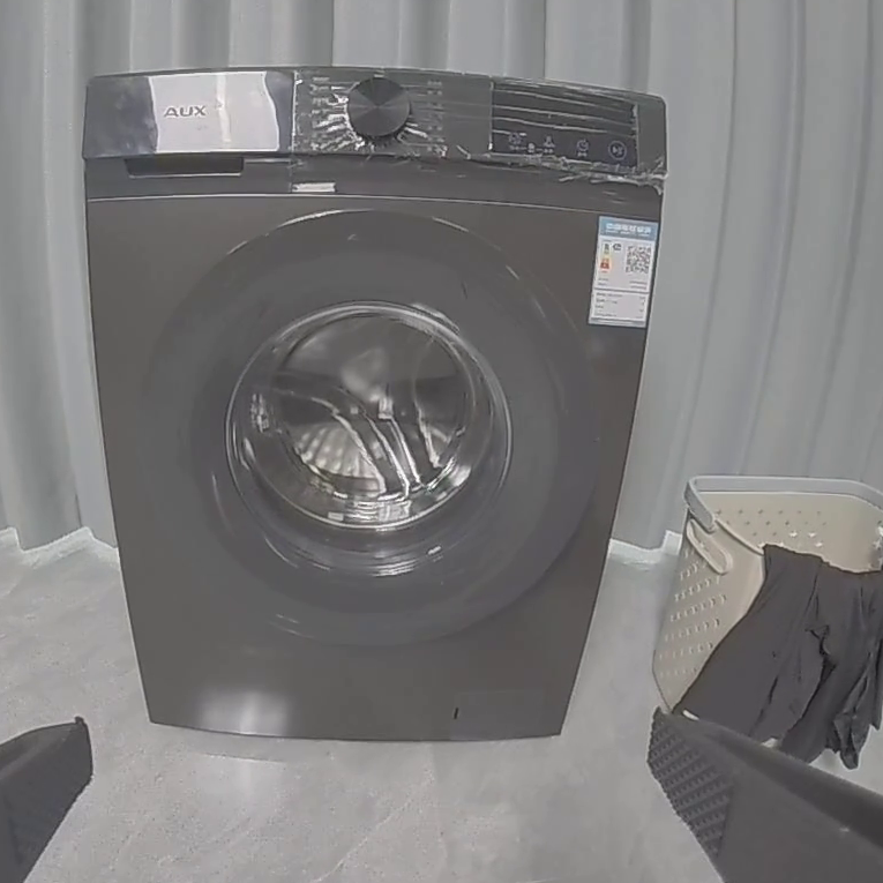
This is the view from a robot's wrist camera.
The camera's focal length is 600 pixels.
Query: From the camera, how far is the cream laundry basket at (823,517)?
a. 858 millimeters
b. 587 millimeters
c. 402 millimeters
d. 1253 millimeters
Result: a.
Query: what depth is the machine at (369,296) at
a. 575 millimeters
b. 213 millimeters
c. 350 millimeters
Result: a.
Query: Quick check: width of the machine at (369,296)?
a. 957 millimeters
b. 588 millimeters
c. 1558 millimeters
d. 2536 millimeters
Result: b.
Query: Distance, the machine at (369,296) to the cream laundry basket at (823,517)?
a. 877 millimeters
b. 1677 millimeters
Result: a.
